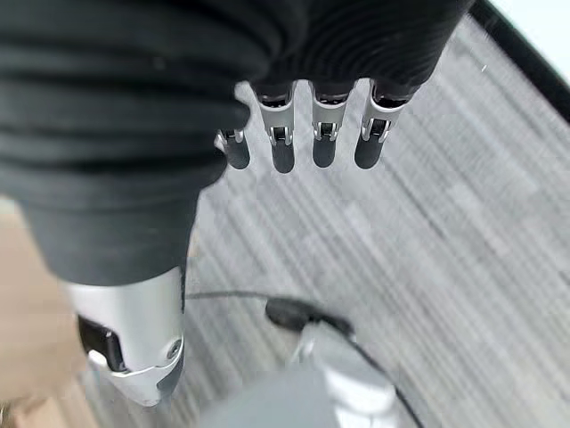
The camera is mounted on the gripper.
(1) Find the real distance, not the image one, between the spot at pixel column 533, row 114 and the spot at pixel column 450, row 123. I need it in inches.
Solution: approximately 6.0 in
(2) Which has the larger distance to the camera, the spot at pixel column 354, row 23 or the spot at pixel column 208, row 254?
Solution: the spot at pixel column 208, row 254
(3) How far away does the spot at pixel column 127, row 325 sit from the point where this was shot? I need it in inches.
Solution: approximately 2.8 in
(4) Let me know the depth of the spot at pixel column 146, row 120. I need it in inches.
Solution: approximately 1.8 in
